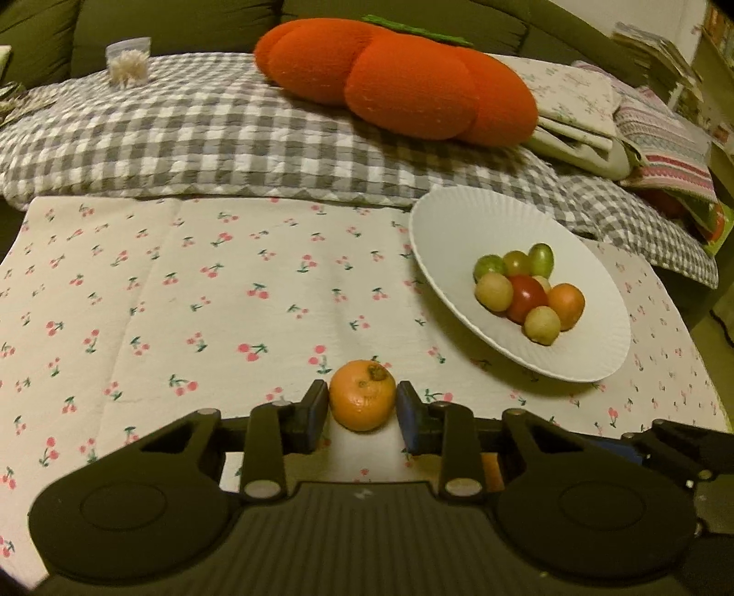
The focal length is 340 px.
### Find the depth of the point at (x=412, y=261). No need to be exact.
0.27 metres

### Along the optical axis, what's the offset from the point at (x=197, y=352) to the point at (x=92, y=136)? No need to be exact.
0.05 metres

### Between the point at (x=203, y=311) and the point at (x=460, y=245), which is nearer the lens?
The point at (x=203, y=311)

